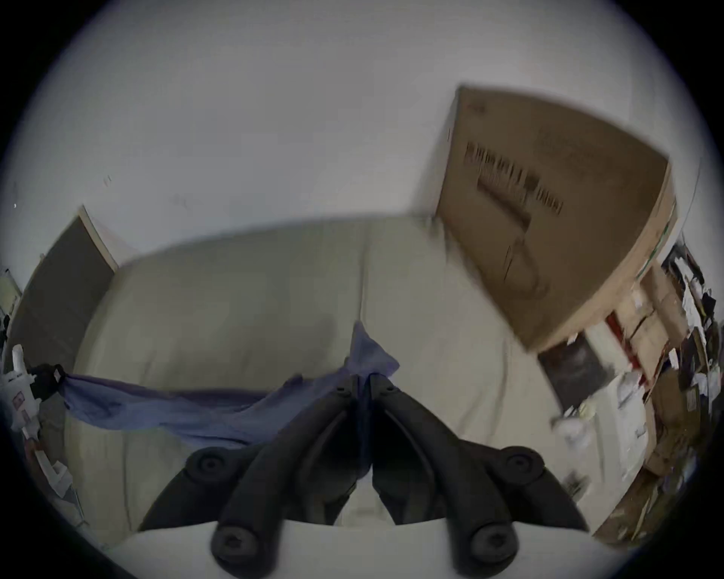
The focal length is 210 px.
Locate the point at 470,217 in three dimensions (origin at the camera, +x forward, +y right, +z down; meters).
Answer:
(0.546, 0.314, -0.209)

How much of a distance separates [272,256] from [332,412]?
0.532 metres

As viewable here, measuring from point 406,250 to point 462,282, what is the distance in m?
0.170

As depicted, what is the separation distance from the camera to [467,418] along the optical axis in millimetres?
288

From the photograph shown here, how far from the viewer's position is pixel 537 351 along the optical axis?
360mm

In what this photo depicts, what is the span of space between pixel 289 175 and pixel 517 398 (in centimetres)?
79.8

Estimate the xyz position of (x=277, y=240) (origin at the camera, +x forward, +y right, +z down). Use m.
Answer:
(0.581, -0.245, -0.143)

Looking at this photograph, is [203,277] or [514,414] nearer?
[514,414]

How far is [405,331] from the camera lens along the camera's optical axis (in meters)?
0.399

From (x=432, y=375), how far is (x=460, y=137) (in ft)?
2.148

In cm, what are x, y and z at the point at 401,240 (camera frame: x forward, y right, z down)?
(59.4, 11.1, -14.2)

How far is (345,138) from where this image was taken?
50.9 centimetres

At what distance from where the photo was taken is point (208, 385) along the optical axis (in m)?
0.306

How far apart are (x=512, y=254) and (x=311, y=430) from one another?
51.5 cm

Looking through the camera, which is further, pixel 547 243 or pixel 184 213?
pixel 184 213

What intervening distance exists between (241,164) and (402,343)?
25.59 inches

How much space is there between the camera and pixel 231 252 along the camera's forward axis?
551mm

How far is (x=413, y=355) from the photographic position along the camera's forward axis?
36.7cm

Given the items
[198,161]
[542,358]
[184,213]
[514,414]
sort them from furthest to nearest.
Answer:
[184,213] → [198,161] → [542,358] → [514,414]

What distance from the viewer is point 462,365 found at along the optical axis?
1.159 ft

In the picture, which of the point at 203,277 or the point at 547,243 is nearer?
the point at 547,243

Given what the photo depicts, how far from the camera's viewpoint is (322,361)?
1.168ft

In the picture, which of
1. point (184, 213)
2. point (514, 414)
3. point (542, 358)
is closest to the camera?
point (514, 414)
